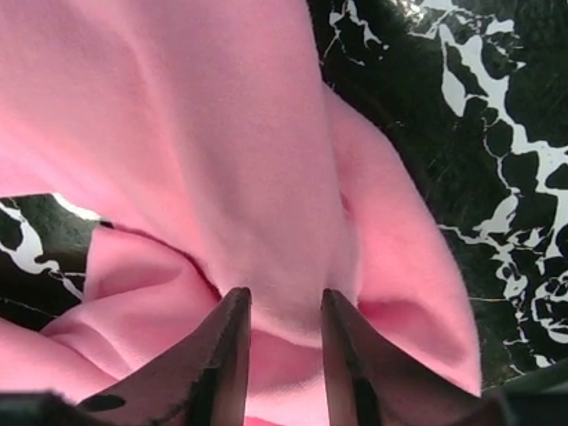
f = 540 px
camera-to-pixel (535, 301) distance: 22.0 cm
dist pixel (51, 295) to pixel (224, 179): 13.3 cm
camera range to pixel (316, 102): 13.6 cm
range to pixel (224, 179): 14.0 cm
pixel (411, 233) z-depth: 16.6 cm
